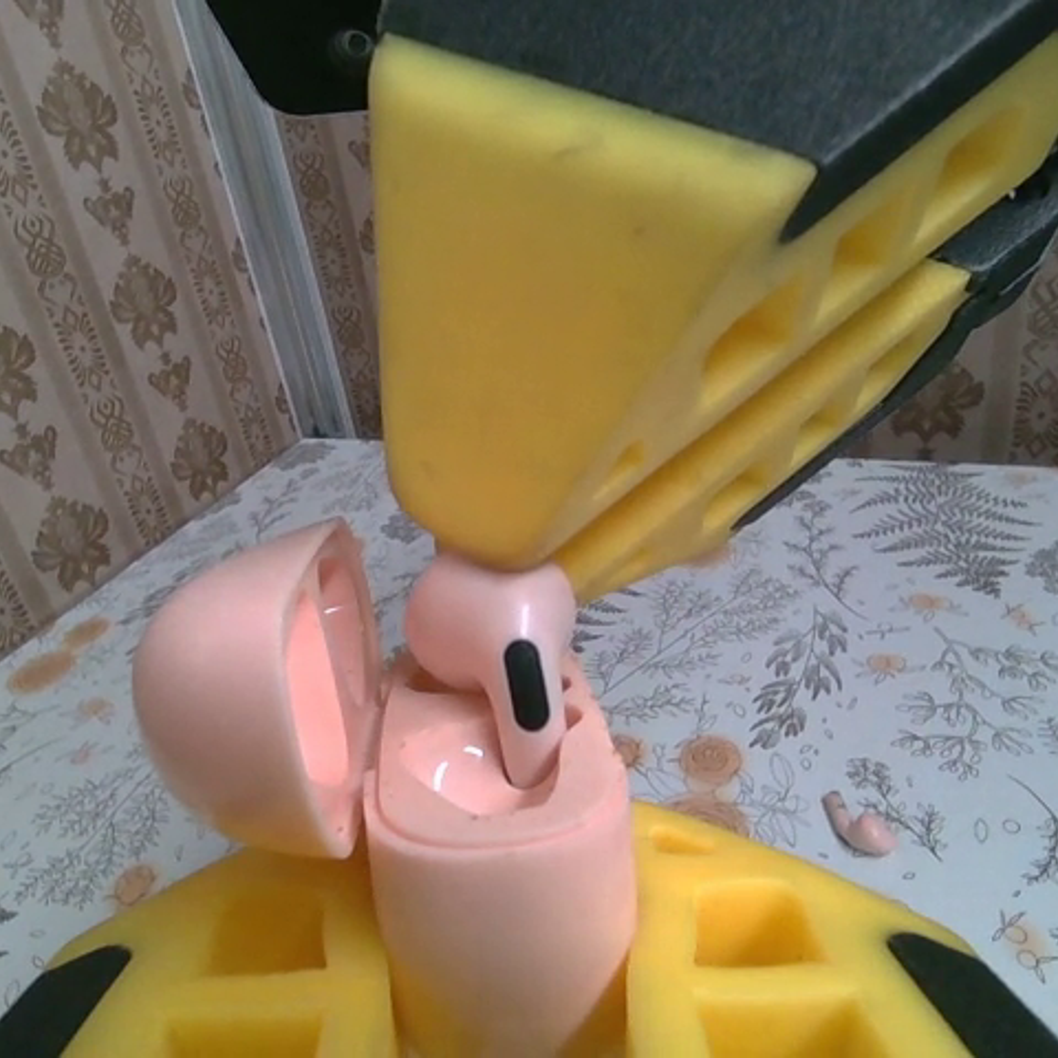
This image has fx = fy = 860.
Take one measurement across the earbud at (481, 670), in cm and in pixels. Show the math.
True size ≈ 1.3 cm
Opposite edges: (419, 664), (561, 678)
Apparent size = √((561 - 419)² + (678 - 664)²) = 143 px
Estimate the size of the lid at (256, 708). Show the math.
True size ≈ 2.3 cm
Opposite edges: (251, 550), (261, 848)
Apparent size = √((261 - 251)² + (848 - 550)²) = 298 px
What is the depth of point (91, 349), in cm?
63.6
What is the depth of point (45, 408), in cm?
60.4
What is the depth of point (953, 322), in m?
0.10
